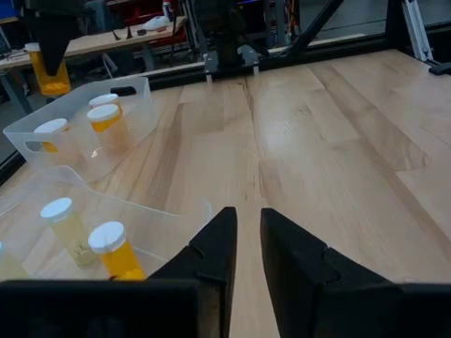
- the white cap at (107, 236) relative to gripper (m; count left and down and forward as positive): 0.096, 0.063, 0.094
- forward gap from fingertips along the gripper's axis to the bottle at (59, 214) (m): 0.132
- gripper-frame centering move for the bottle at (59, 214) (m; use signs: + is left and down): 0.152, 0.066
